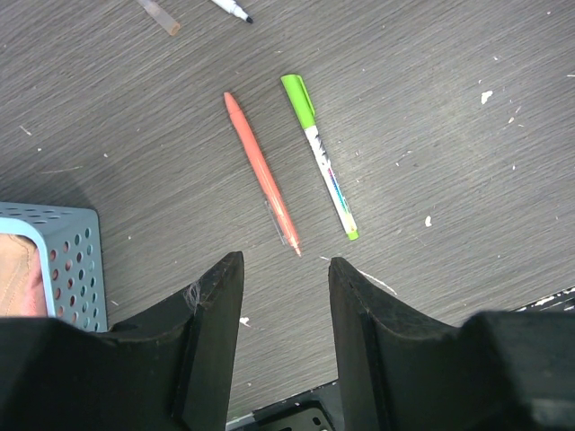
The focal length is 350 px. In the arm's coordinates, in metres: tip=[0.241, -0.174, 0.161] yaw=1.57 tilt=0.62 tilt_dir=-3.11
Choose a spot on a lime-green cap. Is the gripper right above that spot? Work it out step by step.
Lime-green cap: at (294, 85)
Where the gripper would land: (289, 191)
Offset right in the picture ≈ 0.003 m
Offset up in the picture ≈ 0.082 m
Picture right, in the arm's axes = (cos(yaw), sin(yaw)) = (cos(1.57), sin(1.57)) = (0.001, 1.000)
Picture up, in the arm's axes = (-sin(yaw), cos(yaw)) = (-1.000, 0.001)
Move = offset right * picture right + offset up * picture up = 0.003 * (0.001, 1.000) + 0.082 * (-1.000, 0.001) = (-0.082, 0.003) m
New position = tip + move = (0.241, -0.174) + (-0.082, 0.003) = (0.159, -0.171) m
Distance to move = sqrt((-0.082)^2 + 0.003^2) = 0.082 m
Lined up (within 0.02 m)? 0.082 >= 0.02, so no
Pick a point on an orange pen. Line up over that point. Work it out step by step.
Orange pen: at (236, 116)
Where the gripper would land: (289, 191)
Offset right in the picture ≈ -0.041 m
Offset up in the picture ≈ 0.059 m
Picture right, in the arm's axes = (cos(yaw), sin(yaw)) = (cos(1.57), sin(1.57)) = (0.001, 1.000)
Picture up, in the arm's axes = (-sin(yaw), cos(yaw)) = (-1.000, 0.001)
Move = offset right * picture right + offset up * picture up = -0.041 * (0.001, 1.000) + 0.059 * (-1.000, 0.001) = (-0.059, -0.041) m
New position = tip + move = (0.241, -0.174) + (-0.059, -0.041) = (0.182, -0.215) m
Distance to move = sqrt((-0.059)^2 + (-0.041)^2) = 0.072 m
Lined up already (within 0.02 m)? 0.072 >= 0.02, so no
